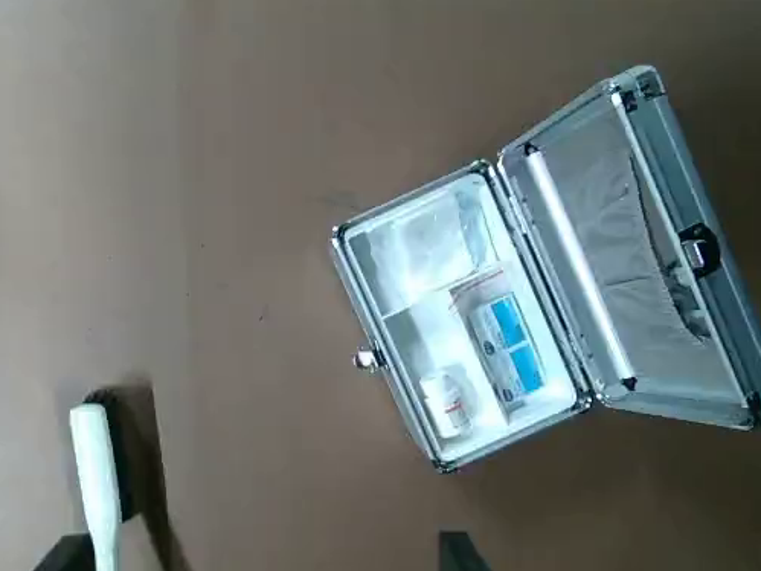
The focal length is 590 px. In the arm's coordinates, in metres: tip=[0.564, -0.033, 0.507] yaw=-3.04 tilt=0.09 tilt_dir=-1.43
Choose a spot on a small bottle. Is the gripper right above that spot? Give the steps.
Small bottle: at (443, 393)
Spot straight below the gripper: (299, 367)
Error right in the picture ~ 0.135 m
Error up in the picture ~ -0.016 m
Picture right, in the arm's axes = (cos(yaw), sin(yaw)) = (cos(-3.04), sin(-3.04)) = (-0.995, -0.101)
Picture up, in the arm's axes = (-sin(yaw), cos(yaw)) = (0.101, -0.995)
Move = error right * picture right + error up * picture up = 0.135 * (-0.995, -0.101) + (-0.016) * (0.101, -0.995) = (-0.136, 0.002) m
Goal = tip + move = (0.564, -0.033) + (-0.136, 0.002) = (0.428, -0.031) m
Distance to move = sqrt((-0.136)**2 + 0.002**2) = 0.136 m
Lined up (within 0.02 m)? 0.136 >= 0.02, so no
